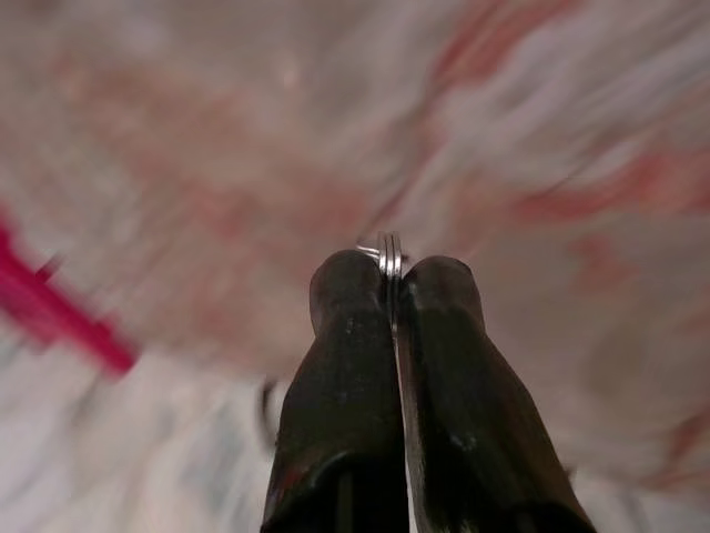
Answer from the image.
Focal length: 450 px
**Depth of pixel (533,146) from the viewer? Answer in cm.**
21.5 cm

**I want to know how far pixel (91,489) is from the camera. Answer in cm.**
83.1 cm

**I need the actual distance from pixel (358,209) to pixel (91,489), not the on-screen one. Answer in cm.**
85.3 cm

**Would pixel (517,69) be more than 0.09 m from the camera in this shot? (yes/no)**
Yes

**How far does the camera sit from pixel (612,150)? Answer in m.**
0.203 m

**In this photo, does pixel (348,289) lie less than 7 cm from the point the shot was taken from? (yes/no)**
No

